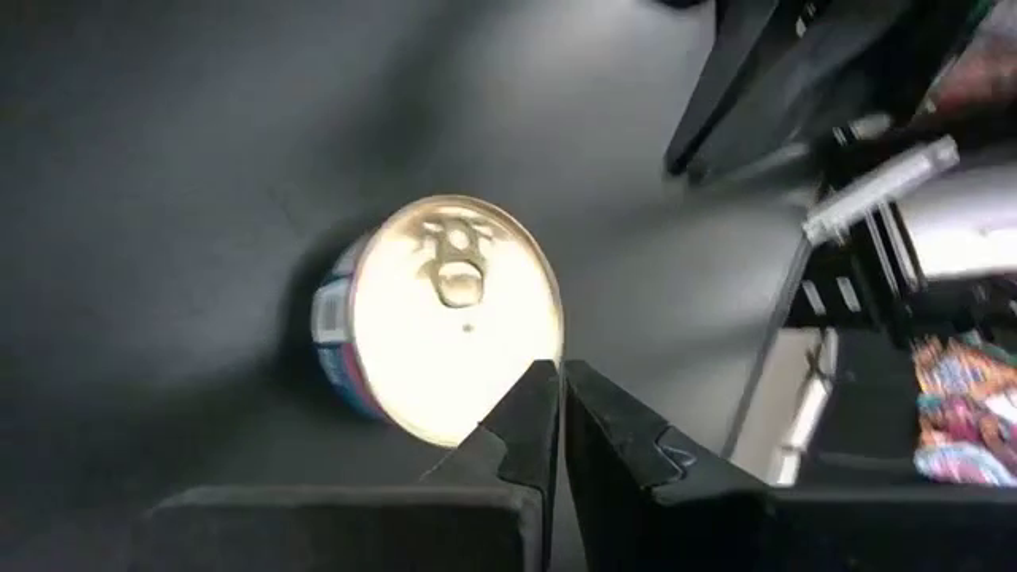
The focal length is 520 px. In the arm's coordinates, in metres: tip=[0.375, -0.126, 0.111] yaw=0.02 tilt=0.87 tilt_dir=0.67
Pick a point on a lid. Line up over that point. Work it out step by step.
Lid: at (453, 310)
Where the gripper would land: (411, 375)
Error right in the picture ≈ 0.014 m
Error up in the picture ≈ 0.021 m
Picture right, in the arm's axes = (cos(yaw), sin(yaw)) = (cos(0.02), sin(0.02)) = (1.000, 0.020)
Picture up, in the arm's axes = (-sin(yaw), cos(yaw)) = (-0.020, 1.000)
Move = error right · picture right + error up · picture up = 0.014 · (1.000, 0.020) + 0.021 · (-0.020, 1.000) = (0.014, 0.021) m
Target = tip + move = (0.375, -0.126) + (0.014, 0.021) = (0.389, -0.105) m
Length of the move = √(0.014² + 0.021²) = 0.025 m
Lined up before the move (within 0.02 m)? 0.025 ≥ 0.02, so no
